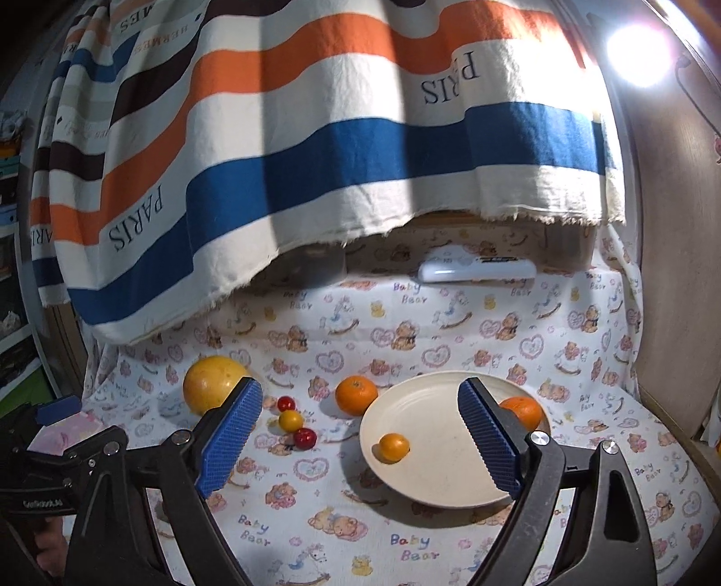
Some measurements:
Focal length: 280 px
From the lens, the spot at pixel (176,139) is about 22.8 cm away.
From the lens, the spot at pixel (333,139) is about 21.3 cm away.
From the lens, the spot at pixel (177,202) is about 24.7 cm away.
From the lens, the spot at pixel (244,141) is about 21.6 cm away.
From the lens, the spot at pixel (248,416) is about 9.4 cm away.
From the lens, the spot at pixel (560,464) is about 5.0 cm away.
